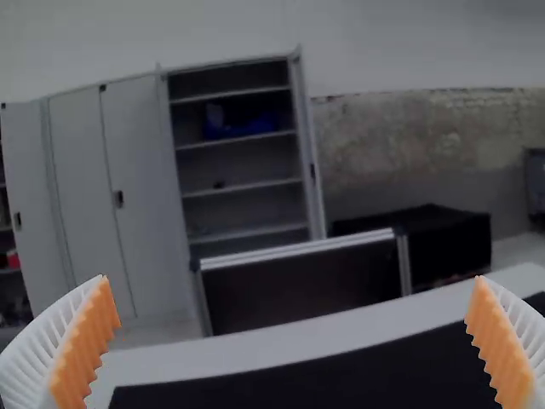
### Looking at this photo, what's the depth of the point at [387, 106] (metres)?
4.027 metres

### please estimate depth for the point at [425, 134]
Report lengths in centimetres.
411.2 centimetres

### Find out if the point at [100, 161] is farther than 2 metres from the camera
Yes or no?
yes

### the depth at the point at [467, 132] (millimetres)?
4179 millimetres

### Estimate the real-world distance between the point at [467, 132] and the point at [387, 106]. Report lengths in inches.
33.9 inches

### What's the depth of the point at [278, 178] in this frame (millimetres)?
3701 millimetres

